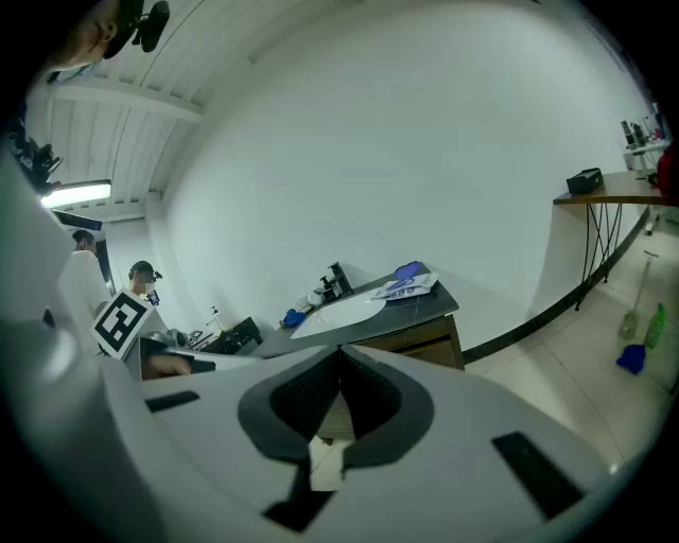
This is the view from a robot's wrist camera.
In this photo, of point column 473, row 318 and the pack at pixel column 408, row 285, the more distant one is point column 473, row 318.
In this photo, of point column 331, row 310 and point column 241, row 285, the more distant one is point column 241, row 285.
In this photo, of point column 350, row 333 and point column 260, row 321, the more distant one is point column 260, row 321.
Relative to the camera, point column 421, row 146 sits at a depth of 63.0 cm.
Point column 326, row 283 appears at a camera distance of 87.6 cm.
